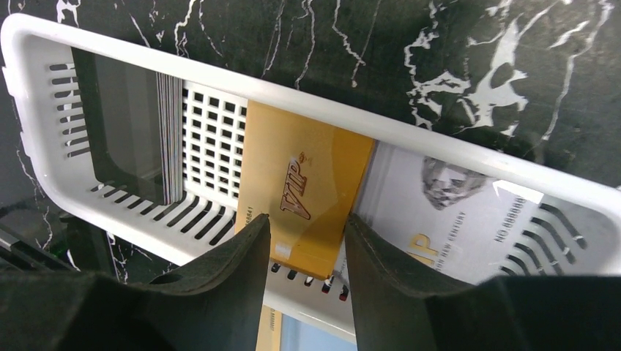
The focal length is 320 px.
Is the fingertip distance to the gold VIP card @ (x=305, y=155) shorter than 5 cm?
A) Yes
B) No
A
Is the fingertip distance to the white slotted basket @ (x=177, y=230) shorter than 4 cm?
A) No
B) Yes
A
